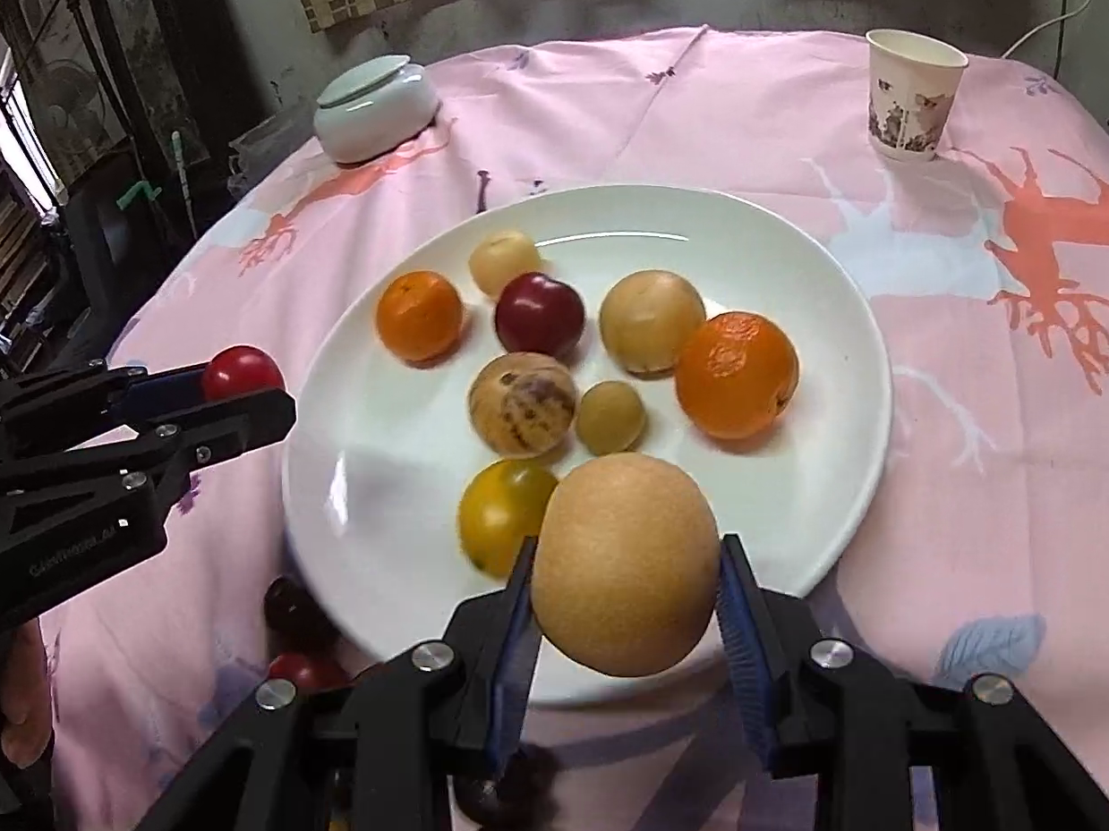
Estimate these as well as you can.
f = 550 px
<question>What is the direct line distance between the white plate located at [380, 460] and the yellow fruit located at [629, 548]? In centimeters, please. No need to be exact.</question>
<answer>18 cm</answer>
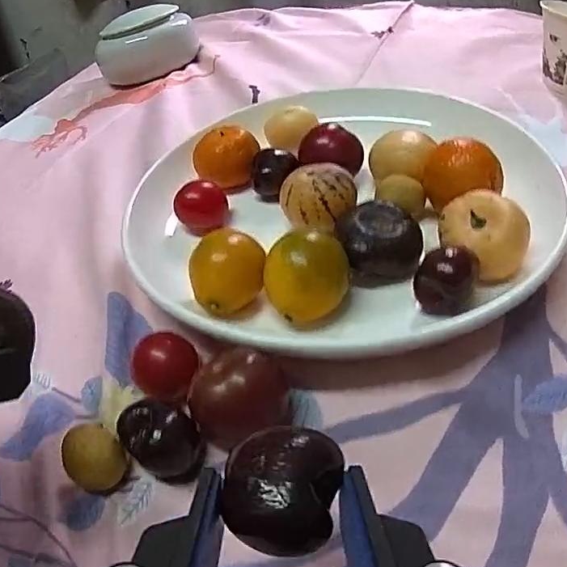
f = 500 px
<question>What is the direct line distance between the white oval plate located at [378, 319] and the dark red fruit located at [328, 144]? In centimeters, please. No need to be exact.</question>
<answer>12 cm</answer>
